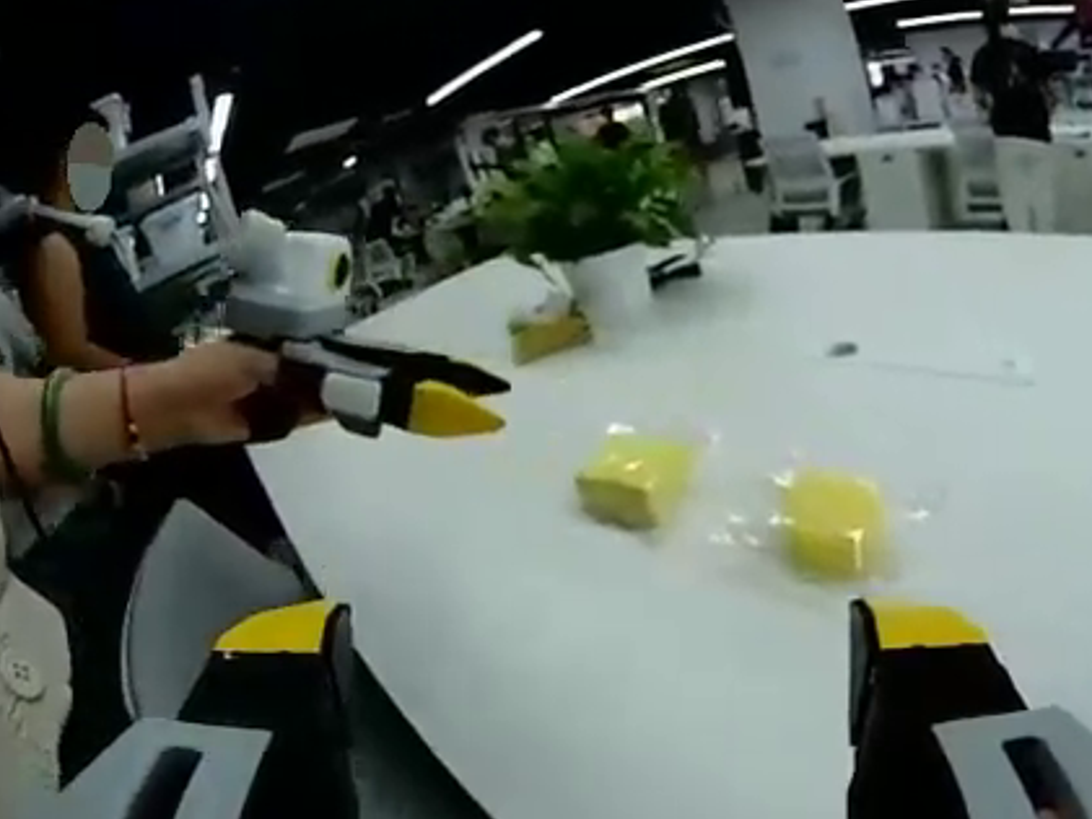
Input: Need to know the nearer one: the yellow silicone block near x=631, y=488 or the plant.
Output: The yellow silicone block
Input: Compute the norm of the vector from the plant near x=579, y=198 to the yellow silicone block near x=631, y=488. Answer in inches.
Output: Approx. 22 inches
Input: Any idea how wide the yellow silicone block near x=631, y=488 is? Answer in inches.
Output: Approx. 3 inches
